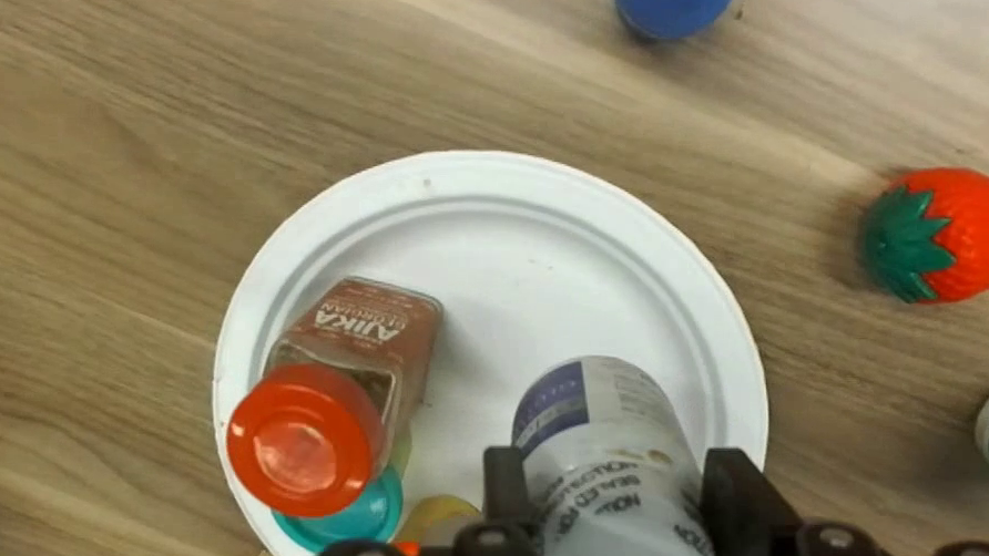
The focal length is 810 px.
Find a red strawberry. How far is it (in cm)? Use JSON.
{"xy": [966, 236], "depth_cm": 24.3}
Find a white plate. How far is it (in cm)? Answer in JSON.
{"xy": [532, 251], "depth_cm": 30.6}
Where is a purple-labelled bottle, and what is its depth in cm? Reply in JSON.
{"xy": [626, 505], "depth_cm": 15.2}
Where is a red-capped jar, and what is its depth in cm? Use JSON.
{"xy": [359, 368], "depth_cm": 24.5}
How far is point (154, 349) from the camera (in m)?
0.35
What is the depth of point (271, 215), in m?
0.32
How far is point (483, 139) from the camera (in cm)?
29.5
